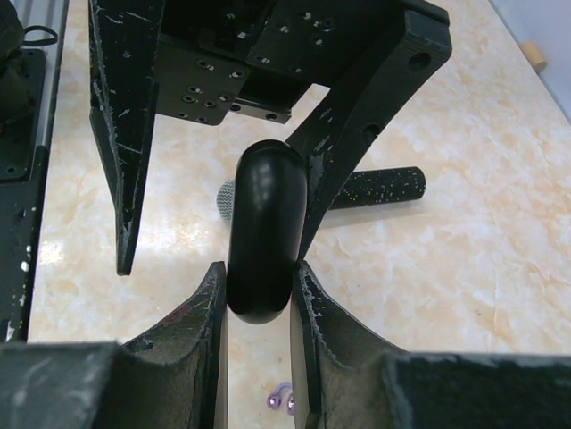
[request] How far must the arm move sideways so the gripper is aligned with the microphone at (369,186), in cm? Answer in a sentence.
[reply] Seen from the wrist camera, the microphone at (369,186) is offset from the fingertips by 10.9 centimeters to the right.
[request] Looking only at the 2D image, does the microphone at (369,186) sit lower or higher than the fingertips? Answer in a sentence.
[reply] The microphone at (369,186) is higher in the 2D image.
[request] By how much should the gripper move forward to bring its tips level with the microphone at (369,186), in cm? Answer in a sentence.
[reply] The remaining forward travel before the fingers are even with the microphone at (369,186) is 21.9 centimeters.
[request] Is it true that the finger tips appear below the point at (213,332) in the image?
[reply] No.
